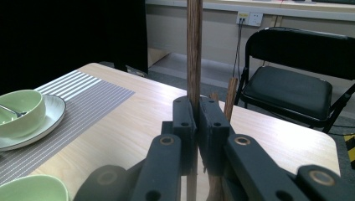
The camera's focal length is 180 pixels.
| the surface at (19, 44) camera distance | 1.22 meters |
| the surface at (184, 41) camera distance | 1.67 meters |
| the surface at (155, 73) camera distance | 2.01 meters |
